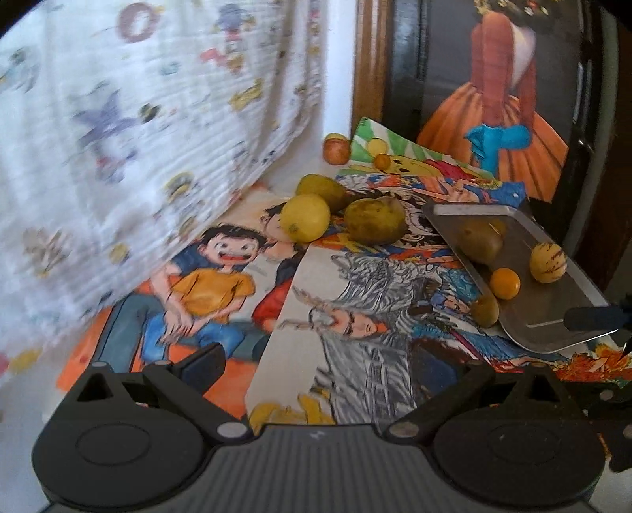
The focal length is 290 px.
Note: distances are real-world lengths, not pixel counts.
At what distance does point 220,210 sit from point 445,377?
0.290 meters

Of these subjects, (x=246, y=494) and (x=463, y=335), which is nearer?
(x=246, y=494)

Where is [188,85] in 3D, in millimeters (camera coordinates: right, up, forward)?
(-112, 162, 195)

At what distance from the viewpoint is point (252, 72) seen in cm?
27.3

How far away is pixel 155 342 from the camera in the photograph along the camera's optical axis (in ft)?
0.663

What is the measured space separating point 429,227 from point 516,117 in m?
0.757

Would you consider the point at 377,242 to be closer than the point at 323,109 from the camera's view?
Yes

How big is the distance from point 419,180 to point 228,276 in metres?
0.393

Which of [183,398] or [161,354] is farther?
[161,354]

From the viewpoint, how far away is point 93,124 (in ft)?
0.431

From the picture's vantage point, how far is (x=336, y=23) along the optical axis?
1.673ft

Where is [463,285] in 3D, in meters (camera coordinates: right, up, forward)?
(0.153, -0.012, 0.284)

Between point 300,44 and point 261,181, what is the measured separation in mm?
250

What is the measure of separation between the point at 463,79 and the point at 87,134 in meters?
0.976

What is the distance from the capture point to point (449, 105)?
0.751 meters

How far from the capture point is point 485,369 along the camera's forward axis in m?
0.088

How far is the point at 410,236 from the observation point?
36.8 centimetres

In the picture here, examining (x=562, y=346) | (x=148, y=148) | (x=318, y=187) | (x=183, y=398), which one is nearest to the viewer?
(x=183, y=398)

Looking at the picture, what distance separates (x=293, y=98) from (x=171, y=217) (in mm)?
302

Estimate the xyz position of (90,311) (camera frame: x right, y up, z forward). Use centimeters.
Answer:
(-17.2, -2.8, 17.1)

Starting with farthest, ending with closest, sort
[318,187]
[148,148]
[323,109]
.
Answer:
[323,109] → [318,187] → [148,148]

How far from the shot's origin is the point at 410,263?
31.5cm

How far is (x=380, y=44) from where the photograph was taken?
1.709ft
